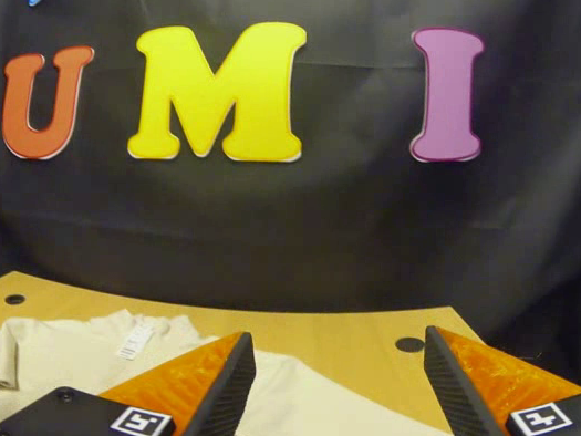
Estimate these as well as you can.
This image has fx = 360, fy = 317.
<question>The surface at (265, 213) from the surface at (442, 24), distance (centimetres)?</question>
<answer>Straight line: 56.5 cm.</answer>
<question>The surface at (480, 281): more than 32 cm from the lens or not? Answer yes or no.</question>
<answer>Yes</answer>
<question>Estimate depth: the surface at (141, 83). (Unit: centimetres)</question>
<answer>The surface at (141, 83) sits about 64.5 cm away.</answer>
<question>The surface at (358, 102) is how far from the camera (centimetres)?</question>
<answer>Roughly 62.3 cm.</answer>
<question>the depth at the surface at (491, 42) (centimetres)?</question>
<answer>Its depth is about 57.2 cm.</answer>
